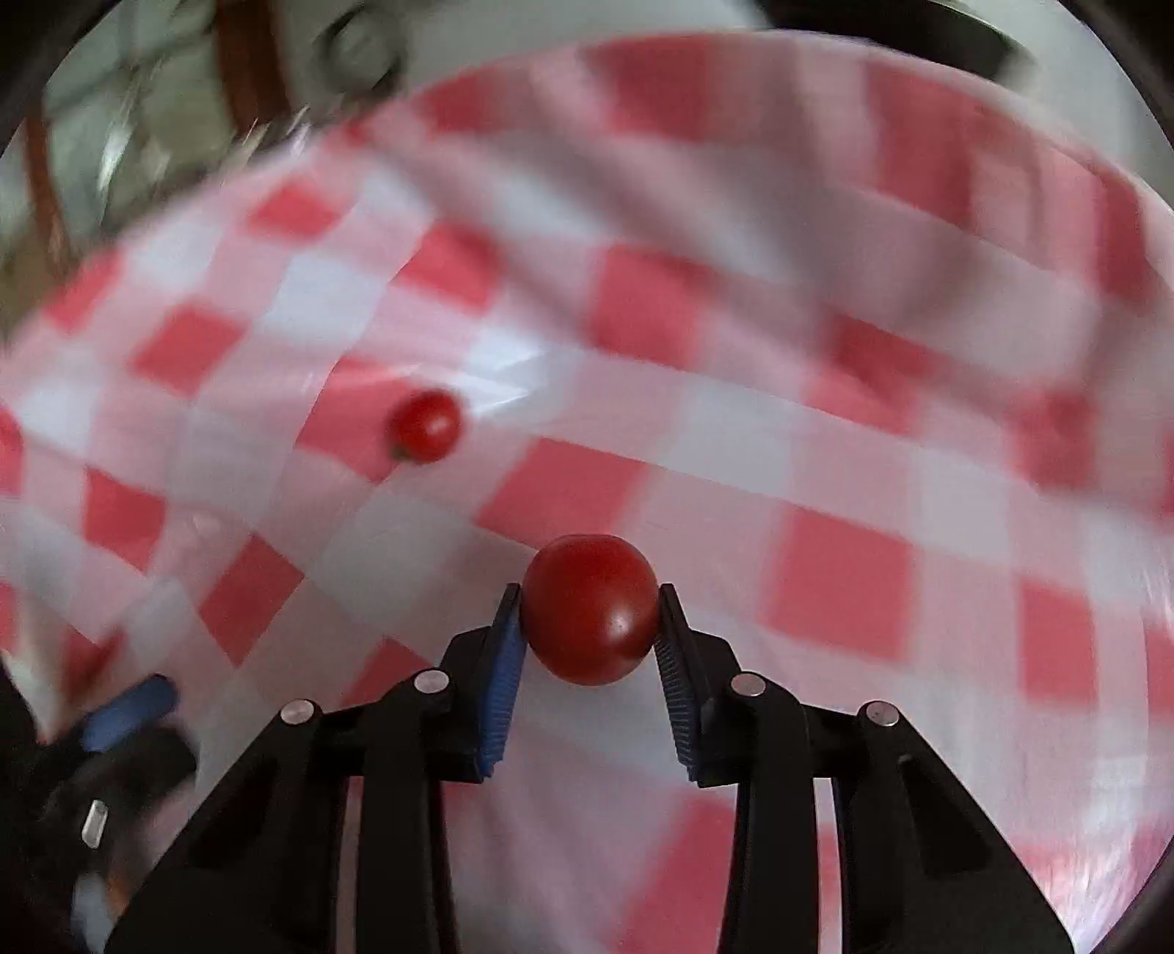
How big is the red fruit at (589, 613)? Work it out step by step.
Real span ≈ 3.9 cm
Endpoints: (589, 535), (589, 685)
Span in pixels = 685 - 535 = 150 px
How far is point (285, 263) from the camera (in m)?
0.181
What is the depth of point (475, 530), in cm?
17.5
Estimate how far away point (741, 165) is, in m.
0.140
